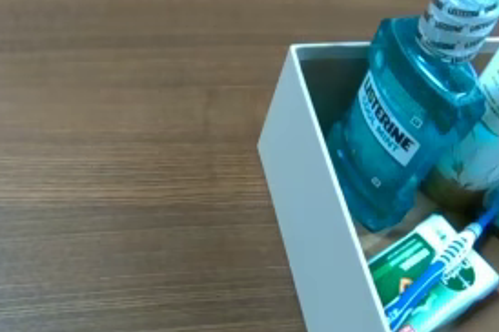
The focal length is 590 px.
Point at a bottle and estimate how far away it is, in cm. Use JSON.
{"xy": [417, 108], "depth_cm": 30.6}
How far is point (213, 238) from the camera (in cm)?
37.7
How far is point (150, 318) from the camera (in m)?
0.342
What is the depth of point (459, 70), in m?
0.296
